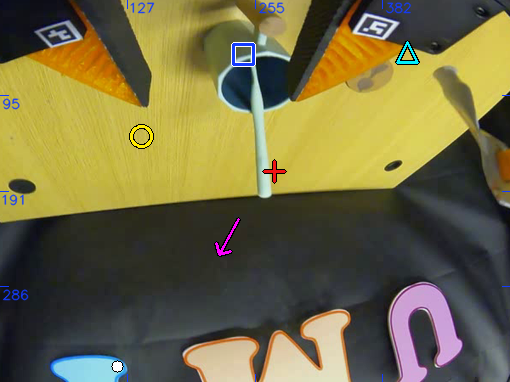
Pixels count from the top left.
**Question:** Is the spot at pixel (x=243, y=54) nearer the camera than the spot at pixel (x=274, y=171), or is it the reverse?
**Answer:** spot at pixel (x=243, y=54)

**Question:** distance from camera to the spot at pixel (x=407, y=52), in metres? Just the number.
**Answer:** 0.29

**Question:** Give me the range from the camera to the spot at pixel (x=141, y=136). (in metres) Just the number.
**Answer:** 0.35

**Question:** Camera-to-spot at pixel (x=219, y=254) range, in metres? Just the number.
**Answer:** 0.54

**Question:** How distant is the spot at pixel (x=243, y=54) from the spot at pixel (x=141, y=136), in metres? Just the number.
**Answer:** 0.23

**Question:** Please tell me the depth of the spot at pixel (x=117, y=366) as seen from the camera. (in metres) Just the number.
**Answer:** 0.36

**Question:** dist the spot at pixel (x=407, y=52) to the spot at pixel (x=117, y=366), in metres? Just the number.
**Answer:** 0.77

